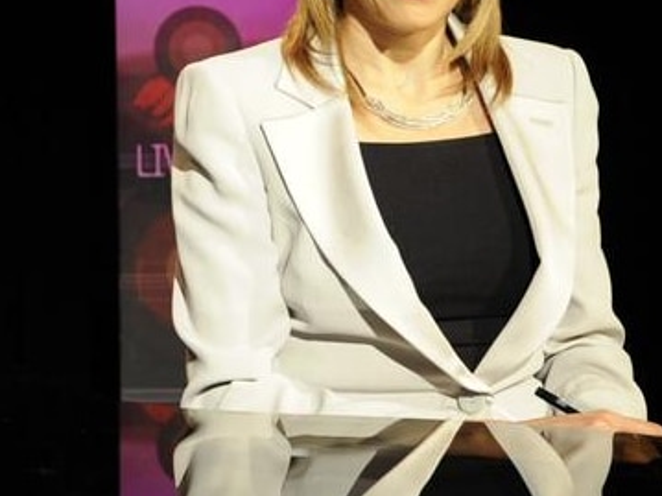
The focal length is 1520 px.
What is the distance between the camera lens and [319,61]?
187cm

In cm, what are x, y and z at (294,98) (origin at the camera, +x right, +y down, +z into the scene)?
(-4, -18, 181)

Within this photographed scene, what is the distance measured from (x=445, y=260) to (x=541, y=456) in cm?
50

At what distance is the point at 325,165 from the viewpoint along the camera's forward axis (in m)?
1.78

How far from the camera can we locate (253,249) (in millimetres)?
1763

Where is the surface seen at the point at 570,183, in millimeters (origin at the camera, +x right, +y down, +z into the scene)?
(296, -80, 1868)

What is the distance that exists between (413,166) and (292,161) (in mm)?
169

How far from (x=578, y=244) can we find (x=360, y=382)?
0.33 metres

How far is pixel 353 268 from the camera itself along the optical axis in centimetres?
174

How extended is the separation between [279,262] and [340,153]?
146 millimetres

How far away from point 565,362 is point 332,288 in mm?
311

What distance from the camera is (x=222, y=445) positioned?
147cm

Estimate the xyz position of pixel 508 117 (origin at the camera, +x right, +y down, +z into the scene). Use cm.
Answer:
(22, -16, 188)

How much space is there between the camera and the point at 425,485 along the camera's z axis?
1.21 m

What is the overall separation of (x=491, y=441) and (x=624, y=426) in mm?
274

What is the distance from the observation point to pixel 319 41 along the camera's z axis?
188cm

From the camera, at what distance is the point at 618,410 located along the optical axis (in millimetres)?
1765

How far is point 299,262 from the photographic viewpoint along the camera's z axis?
69.4 inches
